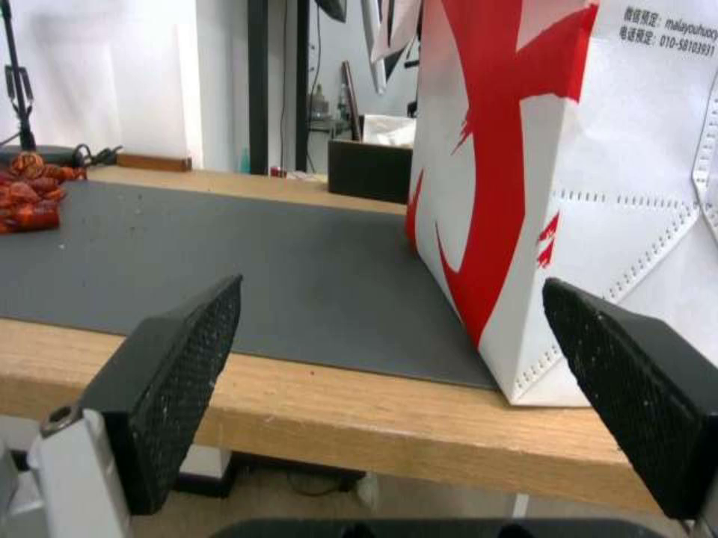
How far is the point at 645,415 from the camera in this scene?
0.254 feet

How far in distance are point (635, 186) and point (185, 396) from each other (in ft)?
0.71

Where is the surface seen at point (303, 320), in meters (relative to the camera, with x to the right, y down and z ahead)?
(-0.044, 0.028, 0.287)

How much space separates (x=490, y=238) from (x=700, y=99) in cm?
11.3

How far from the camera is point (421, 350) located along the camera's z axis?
0.26 m

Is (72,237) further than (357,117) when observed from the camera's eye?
No

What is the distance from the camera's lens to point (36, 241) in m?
0.39

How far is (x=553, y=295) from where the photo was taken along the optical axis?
0.370ft

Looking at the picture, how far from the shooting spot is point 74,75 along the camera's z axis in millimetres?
811

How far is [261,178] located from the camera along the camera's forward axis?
2.585ft

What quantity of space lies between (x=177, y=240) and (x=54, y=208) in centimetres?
13.7

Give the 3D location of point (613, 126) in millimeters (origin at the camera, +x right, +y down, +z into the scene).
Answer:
(124, -54, 175)

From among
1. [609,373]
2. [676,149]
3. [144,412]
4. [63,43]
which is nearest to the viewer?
[144,412]

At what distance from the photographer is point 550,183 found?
0.585 feet

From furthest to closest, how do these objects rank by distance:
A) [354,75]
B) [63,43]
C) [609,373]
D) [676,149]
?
[354,75], [63,43], [676,149], [609,373]

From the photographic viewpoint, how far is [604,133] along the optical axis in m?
0.17

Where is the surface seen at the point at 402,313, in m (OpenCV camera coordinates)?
(0.036, 0.026, 0.307)

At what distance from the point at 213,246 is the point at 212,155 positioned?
21.63 inches

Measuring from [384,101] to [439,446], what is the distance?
2568mm

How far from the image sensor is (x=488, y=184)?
229mm

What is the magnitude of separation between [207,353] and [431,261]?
10.72 inches

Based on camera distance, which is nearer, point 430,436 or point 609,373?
point 609,373

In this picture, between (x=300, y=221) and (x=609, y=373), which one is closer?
(x=609, y=373)
